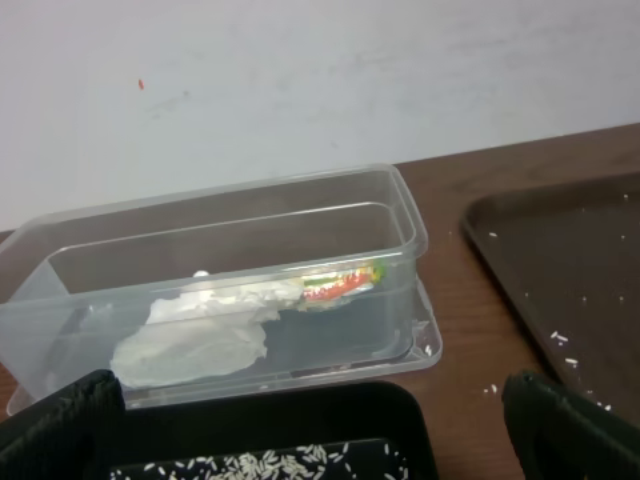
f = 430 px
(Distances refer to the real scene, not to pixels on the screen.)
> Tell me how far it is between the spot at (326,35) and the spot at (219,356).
~41.4 cm.
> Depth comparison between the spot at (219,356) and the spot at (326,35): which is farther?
The spot at (326,35).
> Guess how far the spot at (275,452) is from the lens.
~26.5 cm.
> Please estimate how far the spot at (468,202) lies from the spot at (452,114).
~16.4 cm.
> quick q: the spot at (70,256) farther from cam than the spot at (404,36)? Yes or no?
No.
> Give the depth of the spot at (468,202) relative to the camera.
~49.2 cm.
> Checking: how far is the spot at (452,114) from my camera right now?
~59.3 cm.
